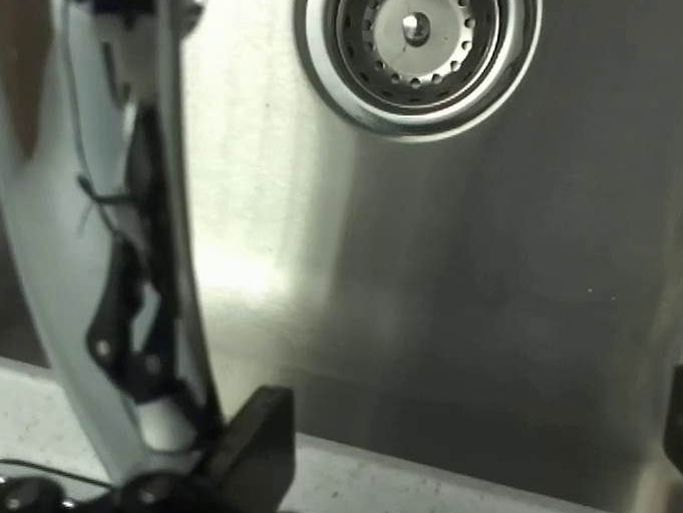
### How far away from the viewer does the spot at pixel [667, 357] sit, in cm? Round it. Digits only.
37

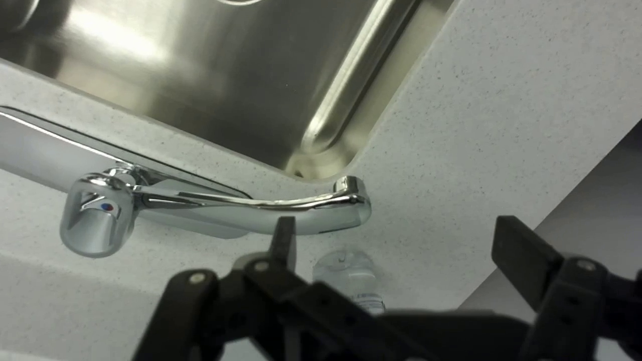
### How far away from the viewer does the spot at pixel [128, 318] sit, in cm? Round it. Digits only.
39

